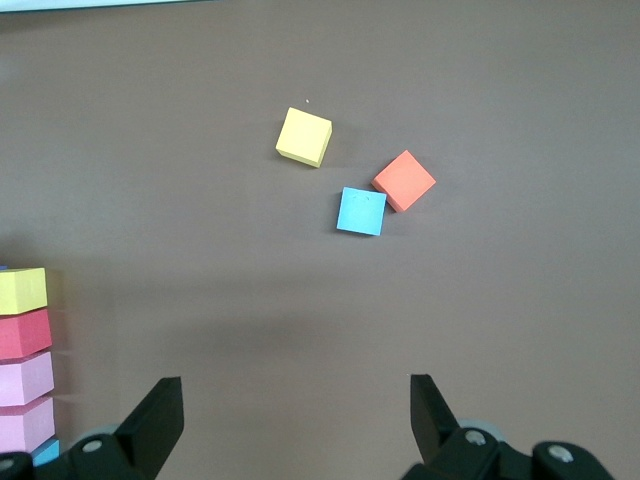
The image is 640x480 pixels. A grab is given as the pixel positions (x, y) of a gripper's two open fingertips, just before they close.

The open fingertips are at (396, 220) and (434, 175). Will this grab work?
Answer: Yes

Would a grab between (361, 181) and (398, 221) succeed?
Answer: Yes

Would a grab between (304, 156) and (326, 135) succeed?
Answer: No

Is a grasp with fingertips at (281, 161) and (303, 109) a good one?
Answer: Yes

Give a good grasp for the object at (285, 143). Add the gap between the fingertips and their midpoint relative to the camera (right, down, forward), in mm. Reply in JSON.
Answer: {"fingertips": [[279, 131], [331, 149]], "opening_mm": 82, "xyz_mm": [-25, -148, 566]}

